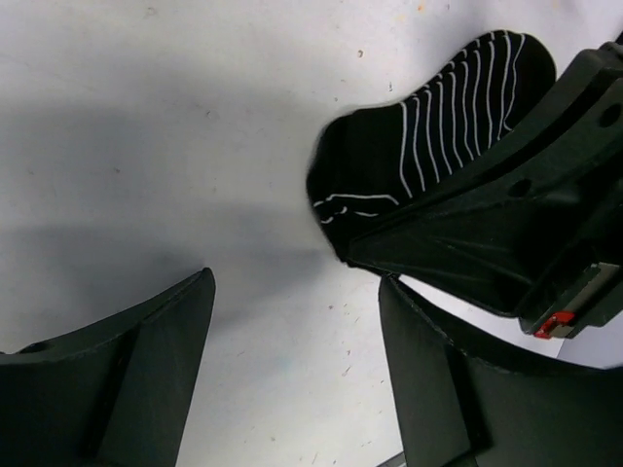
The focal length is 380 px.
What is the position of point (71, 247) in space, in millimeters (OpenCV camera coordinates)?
(-75, 4, 119)

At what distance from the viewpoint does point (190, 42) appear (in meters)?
0.122

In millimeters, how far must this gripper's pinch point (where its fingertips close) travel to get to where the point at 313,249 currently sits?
40

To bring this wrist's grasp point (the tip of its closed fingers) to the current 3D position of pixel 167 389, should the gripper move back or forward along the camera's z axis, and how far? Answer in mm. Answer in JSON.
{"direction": "back", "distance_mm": 45}

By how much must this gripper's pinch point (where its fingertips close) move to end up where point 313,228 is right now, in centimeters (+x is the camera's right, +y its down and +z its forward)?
(0.8, -2.1, 3.3)

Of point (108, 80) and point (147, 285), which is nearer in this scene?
point (108, 80)

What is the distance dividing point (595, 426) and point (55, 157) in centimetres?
13.2

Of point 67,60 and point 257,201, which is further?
point 257,201

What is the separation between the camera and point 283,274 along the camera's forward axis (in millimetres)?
180

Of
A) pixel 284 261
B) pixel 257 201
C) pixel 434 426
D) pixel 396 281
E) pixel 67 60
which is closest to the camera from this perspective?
pixel 434 426

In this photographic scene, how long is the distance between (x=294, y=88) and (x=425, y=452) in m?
0.131

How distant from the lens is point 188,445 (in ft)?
0.582

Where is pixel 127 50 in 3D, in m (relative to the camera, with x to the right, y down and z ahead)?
(-0.054, -0.055, 0.112)

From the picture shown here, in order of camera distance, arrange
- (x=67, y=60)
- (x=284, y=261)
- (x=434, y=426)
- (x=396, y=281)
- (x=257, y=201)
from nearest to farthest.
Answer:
(x=434, y=426) < (x=67, y=60) < (x=396, y=281) < (x=257, y=201) < (x=284, y=261)

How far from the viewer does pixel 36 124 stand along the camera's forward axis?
0.104m

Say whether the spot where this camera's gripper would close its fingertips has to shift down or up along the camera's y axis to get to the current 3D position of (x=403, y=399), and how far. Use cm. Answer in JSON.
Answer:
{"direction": "down", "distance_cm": 2.9}

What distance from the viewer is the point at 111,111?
0.375ft

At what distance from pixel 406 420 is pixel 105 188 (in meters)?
0.115

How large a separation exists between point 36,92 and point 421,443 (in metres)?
0.135

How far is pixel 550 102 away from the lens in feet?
0.470

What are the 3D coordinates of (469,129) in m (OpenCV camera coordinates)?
(0.093, -0.062, 0.221)

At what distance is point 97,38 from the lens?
106 mm

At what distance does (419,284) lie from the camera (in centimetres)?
26.1

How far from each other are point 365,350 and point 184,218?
0.156 metres

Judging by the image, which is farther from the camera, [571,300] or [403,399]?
[571,300]

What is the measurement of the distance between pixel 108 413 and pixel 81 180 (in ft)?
0.239

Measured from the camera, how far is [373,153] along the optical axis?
0.184m
